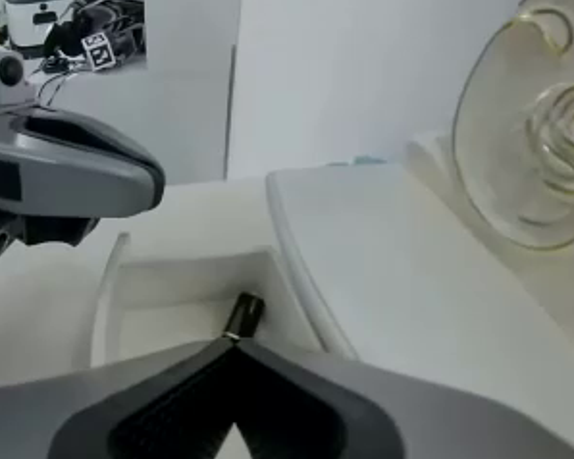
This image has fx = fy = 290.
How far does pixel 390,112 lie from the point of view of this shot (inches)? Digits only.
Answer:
11.3
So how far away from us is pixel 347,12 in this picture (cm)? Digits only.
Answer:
31.0
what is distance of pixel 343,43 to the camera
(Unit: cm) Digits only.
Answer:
33.1
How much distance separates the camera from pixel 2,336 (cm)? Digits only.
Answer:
15.7
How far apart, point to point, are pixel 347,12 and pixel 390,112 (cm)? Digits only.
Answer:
15.3
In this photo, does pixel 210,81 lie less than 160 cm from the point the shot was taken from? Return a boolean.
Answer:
true
